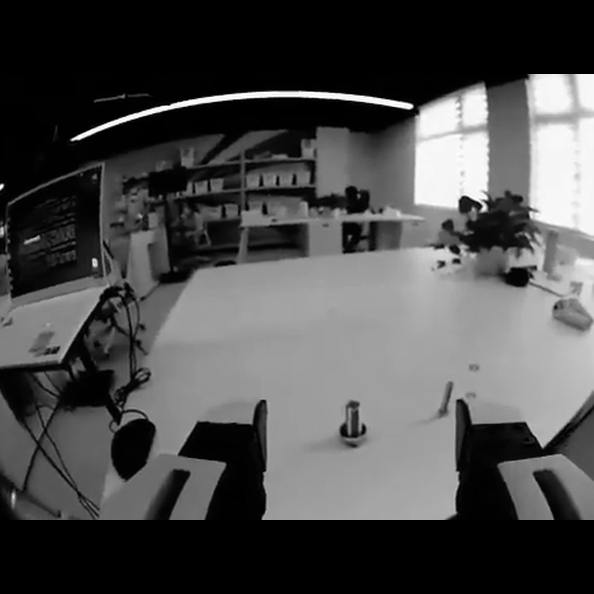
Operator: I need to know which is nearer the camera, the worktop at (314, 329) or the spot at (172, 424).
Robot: spot at (172, 424)
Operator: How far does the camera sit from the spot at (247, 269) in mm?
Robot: 1184
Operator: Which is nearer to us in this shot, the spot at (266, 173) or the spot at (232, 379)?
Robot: spot at (232, 379)
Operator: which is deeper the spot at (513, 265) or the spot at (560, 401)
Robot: spot at (513, 265)
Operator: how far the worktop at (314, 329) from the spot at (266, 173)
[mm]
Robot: 5427
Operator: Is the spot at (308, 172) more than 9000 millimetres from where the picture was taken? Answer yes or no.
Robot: no
